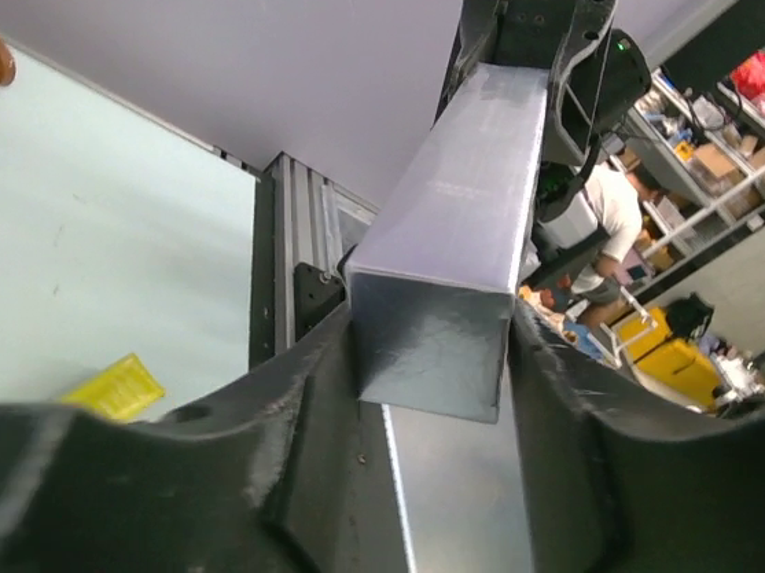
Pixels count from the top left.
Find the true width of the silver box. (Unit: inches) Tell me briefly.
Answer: Around 1.4in across.
